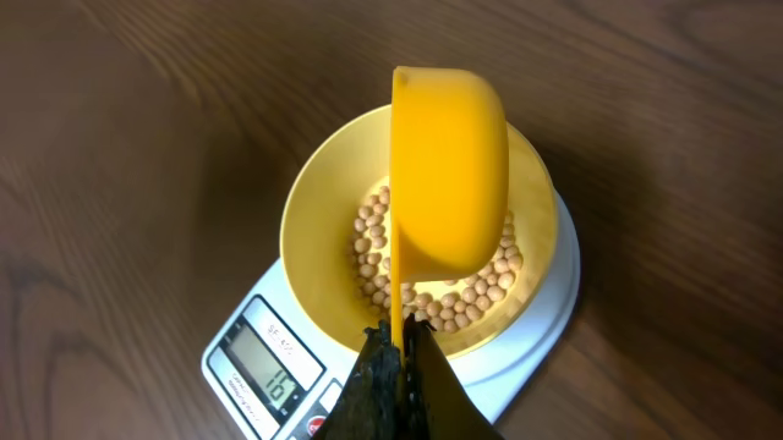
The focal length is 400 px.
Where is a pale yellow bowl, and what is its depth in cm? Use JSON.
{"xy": [344, 175], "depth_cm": 20.4}
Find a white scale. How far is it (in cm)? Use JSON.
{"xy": [275, 367], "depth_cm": 22.8}
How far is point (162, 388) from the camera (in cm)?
26.5
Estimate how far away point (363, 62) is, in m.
0.33
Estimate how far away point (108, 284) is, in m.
0.31
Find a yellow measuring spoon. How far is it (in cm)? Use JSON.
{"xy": [449, 141], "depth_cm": 9.7}
